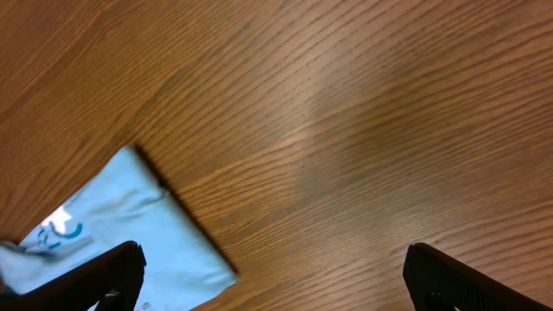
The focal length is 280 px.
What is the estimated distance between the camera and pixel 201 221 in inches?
14.07

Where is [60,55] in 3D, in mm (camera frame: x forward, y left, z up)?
(346, 267, 123)

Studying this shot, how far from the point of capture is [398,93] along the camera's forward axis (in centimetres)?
26.4

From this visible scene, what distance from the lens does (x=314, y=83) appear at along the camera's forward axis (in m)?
0.281

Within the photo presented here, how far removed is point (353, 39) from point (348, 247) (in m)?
0.221

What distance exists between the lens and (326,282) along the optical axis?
1.098ft

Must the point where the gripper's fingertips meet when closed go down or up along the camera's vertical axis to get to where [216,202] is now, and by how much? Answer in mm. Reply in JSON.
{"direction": "down", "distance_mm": 24}

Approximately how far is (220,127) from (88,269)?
0.838 ft

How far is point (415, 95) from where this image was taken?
261mm

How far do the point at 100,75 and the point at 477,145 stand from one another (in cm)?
41.8

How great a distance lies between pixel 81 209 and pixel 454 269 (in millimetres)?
435

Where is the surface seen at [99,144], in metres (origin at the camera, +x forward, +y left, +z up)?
(0.366, 0.229, 0.013)

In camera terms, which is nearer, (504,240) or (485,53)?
(485,53)

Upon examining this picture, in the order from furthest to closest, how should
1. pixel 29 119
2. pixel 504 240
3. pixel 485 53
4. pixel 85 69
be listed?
1. pixel 29 119
2. pixel 85 69
3. pixel 504 240
4. pixel 485 53

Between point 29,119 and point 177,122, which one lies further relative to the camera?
point 29,119

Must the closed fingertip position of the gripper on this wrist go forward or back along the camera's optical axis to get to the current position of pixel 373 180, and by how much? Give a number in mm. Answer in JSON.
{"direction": "forward", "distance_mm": 196}

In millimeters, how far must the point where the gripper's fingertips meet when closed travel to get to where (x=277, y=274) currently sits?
279

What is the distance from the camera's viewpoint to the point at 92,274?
6.9 centimetres

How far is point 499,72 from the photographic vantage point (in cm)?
24.0

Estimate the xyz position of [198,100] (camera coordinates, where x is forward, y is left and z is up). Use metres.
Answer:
(0.316, 0.085, 0.061)

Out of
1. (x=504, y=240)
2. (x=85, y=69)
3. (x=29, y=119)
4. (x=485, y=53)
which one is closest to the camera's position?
(x=485, y=53)

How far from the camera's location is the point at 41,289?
61 mm

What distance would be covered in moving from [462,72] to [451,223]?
14.7 cm

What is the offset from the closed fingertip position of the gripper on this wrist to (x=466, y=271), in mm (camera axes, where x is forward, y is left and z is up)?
(-25, -48, 6)

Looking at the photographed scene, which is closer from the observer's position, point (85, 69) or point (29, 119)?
point (85, 69)

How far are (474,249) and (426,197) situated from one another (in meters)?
0.073

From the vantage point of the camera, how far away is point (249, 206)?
0.334 metres
